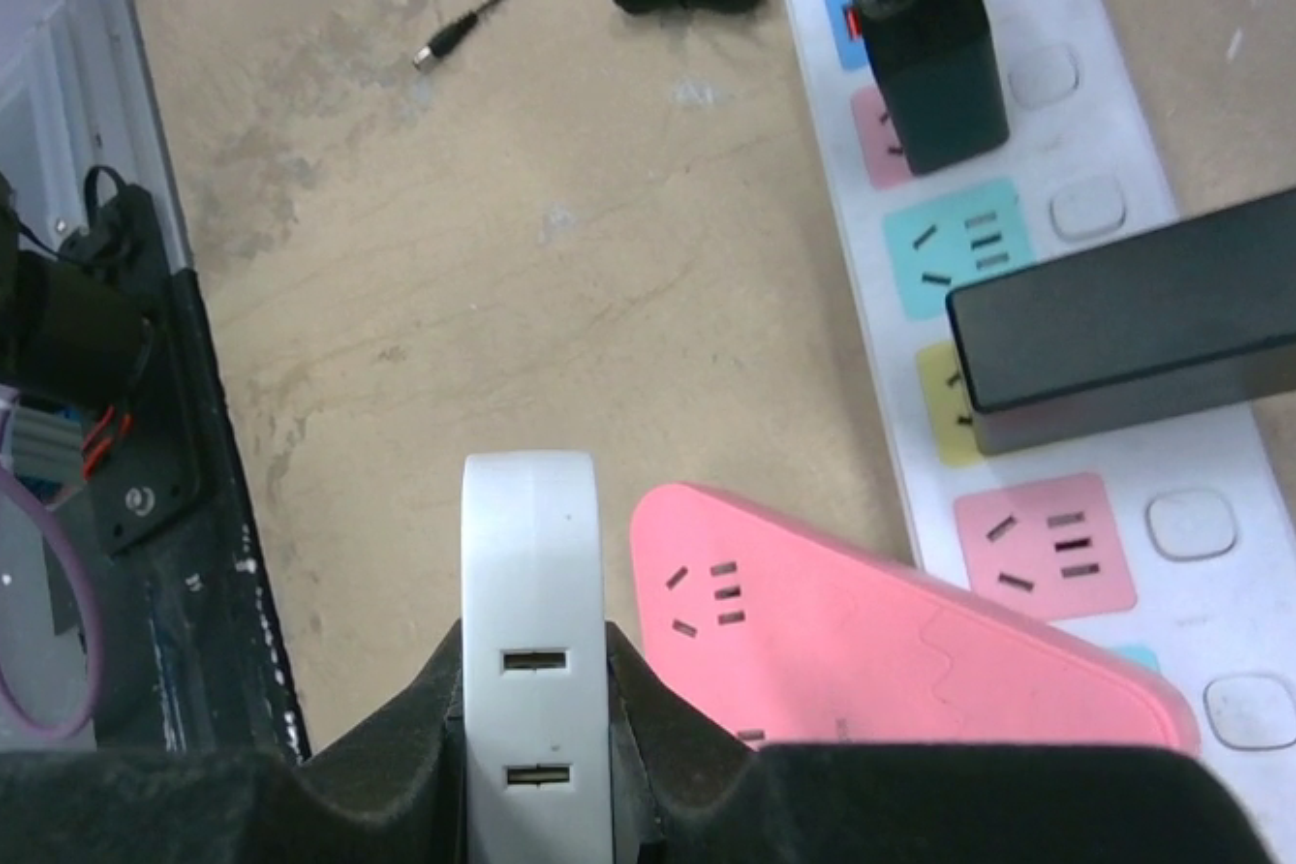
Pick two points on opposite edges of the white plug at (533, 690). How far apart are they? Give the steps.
Physical size ≈ 1.6 cm
Endpoints: (463, 692), (604, 688)
Apparent size = √((604 − 463)² + (692 − 688)²) = 141 px
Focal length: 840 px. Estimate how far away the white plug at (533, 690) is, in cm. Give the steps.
Depth = focal length × physical size ÷ apparent size = 840 × 1.6 ÷ 141 = 9.5 cm
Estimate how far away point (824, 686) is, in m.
0.196
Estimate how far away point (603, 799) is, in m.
0.081
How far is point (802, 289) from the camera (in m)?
0.277
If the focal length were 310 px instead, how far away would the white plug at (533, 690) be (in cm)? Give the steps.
Depth = focal length × physical size ÷ apparent size = 310 × 1.6 ÷ 141 = 3.5 cm
